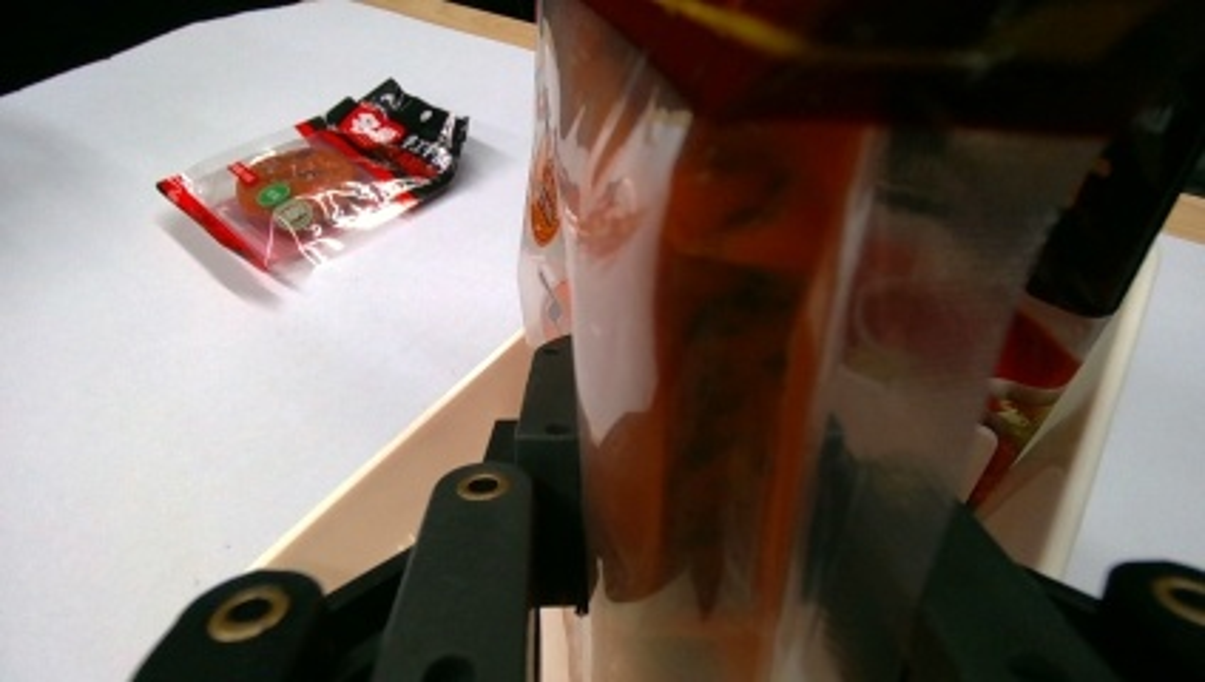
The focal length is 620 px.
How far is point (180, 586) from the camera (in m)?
0.20
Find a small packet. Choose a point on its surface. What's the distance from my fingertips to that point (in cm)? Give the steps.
Where the fingertips would meet: pixel (650, 377), depth ≈ 11.2 cm
Small packet: pixel (319, 180), depth ≈ 32.8 cm
Ahead = object depth - fingertip depth = 32.8 - 11.2 = 21.6 cm
Right of the fingertips ≈ -15.9 cm
Down from the fingertips ≈ -9.2 cm
Distance = √(ahead² + right² + down²) = √(21.6² + (-15.9)² + (-9.2)²) = 28.4 cm
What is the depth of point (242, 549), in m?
0.21
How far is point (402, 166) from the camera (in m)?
0.35
